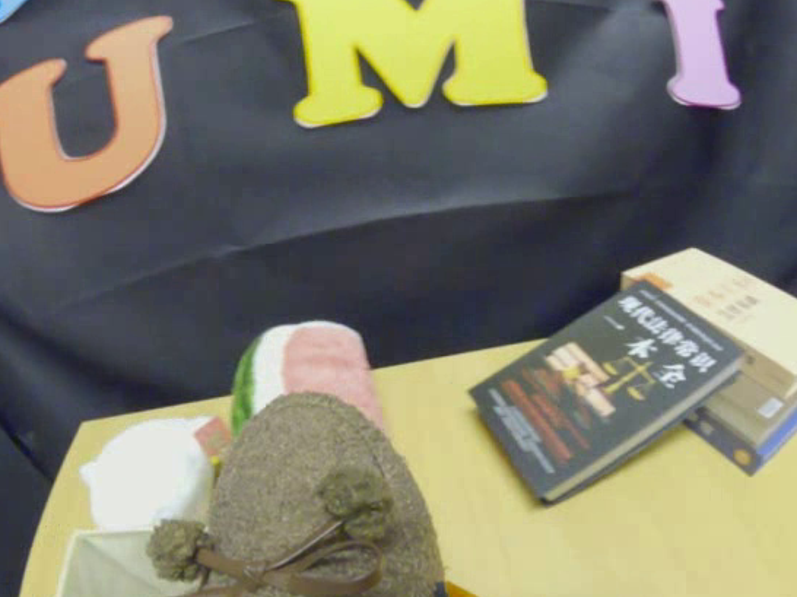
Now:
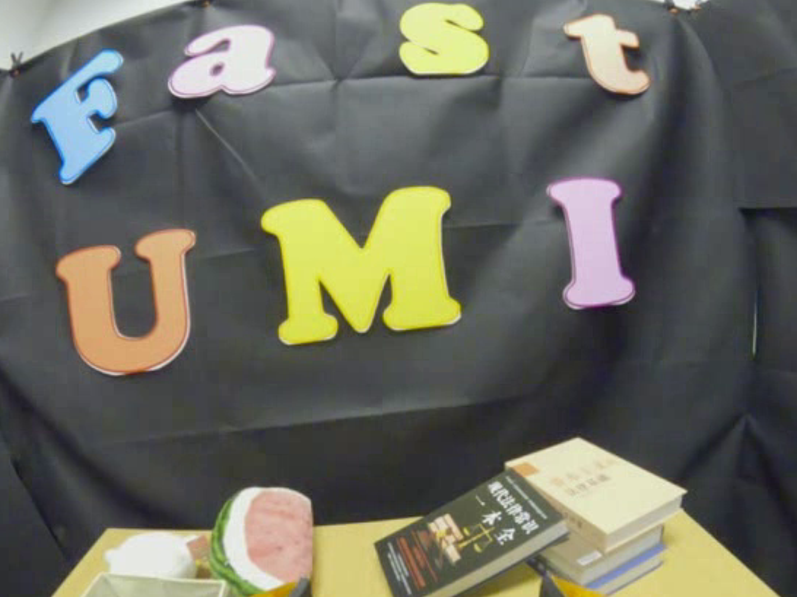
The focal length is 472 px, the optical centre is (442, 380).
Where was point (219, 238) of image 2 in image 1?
[207, 17]
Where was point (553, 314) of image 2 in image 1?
[655, 107]
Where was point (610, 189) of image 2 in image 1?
[713, 0]
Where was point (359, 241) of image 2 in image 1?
[413, 4]
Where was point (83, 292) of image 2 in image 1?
[16, 122]
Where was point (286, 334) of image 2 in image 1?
[306, 115]
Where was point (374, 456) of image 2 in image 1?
[431, 272]
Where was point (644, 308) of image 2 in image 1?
[739, 124]
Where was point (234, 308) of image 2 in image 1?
[228, 92]
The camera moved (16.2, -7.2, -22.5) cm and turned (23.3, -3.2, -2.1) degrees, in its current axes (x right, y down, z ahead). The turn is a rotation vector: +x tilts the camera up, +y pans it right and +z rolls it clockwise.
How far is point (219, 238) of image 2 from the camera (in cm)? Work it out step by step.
Same point in image 1: (207, 17)
Lens distortion: too large to triangulate
Depth by eye ≈ 80.4 cm
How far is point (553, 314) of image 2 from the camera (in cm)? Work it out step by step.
Same point in image 1: (655, 107)
Lens distortion: too large to triangulate
Depth by eye ≈ 91.9 cm
